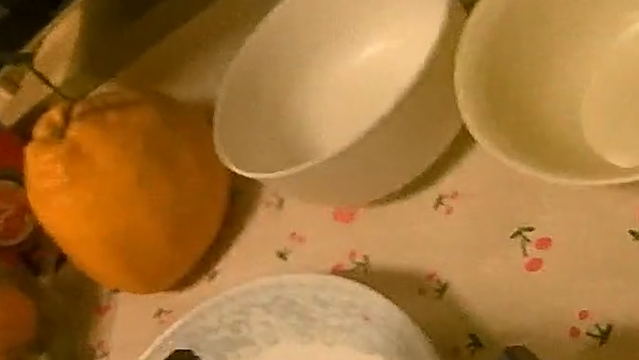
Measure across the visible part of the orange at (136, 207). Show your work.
True size ≈ 9.2 cm
Edge pixels: (93, 96), (168, 288)
Size in the image = √((168 − 93)² + (288 − 96)²) = 206 px
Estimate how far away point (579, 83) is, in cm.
23.8
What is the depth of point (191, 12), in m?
0.323
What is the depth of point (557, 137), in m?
0.220
